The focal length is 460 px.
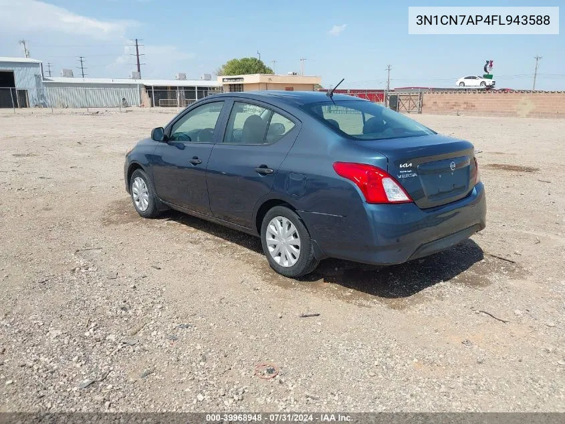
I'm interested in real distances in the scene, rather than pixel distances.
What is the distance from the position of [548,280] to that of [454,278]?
87cm

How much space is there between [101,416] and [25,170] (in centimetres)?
907

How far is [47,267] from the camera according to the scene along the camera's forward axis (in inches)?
183

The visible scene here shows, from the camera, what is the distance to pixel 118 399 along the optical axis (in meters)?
2.73

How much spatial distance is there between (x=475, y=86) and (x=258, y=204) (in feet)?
204

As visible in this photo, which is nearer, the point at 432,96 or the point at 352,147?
the point at 352,147

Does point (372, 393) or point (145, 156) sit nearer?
point (372, 393)

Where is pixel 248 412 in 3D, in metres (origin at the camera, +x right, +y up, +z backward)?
(-0.19, -1.14, -2.63)

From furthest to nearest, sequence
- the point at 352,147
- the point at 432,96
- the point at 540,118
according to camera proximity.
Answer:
the point at 432,96 > the point at 540,118 > the point at 352,147

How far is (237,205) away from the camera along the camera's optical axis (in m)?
4.68

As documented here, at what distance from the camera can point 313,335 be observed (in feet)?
11.2

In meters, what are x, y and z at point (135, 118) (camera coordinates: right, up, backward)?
(-10.40, 6.62, -32.62)

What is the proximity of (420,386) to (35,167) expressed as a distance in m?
10.2

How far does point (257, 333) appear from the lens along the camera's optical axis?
3.44 metres

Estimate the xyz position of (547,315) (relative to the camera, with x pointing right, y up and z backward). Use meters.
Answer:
(2.11, -0.82, -3.67)

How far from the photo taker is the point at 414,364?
120 inches

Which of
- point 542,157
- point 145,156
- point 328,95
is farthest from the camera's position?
point 542,157

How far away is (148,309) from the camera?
381 cm

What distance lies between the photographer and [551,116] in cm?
3350

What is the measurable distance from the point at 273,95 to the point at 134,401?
312 centimetres

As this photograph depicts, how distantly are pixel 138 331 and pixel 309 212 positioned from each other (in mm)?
1668

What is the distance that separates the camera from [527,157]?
39.5 ft

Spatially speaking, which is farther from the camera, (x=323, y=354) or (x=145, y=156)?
(x=145, y=156)
